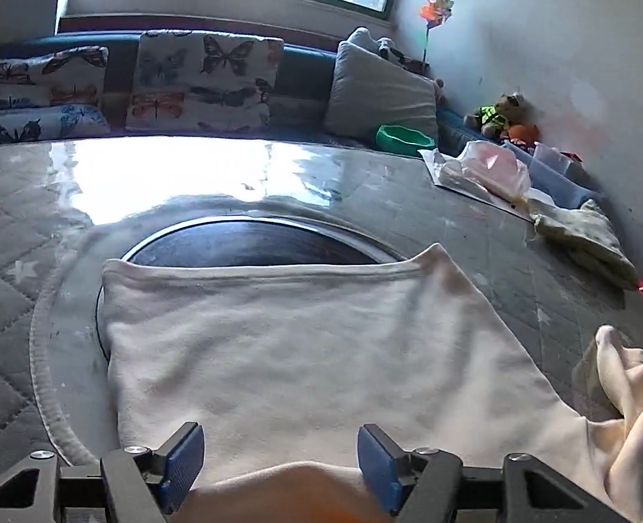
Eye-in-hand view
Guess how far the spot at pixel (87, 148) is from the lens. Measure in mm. Approximately 442 mm.
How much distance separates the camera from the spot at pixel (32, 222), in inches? 11.6 in.
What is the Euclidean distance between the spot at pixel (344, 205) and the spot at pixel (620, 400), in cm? Around 32.5 cm.
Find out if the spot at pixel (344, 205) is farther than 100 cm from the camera No
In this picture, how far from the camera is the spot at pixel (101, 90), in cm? Somewhere near 143.3 cm.
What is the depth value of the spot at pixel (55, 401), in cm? It's roughly 17.2 cm from the lens.
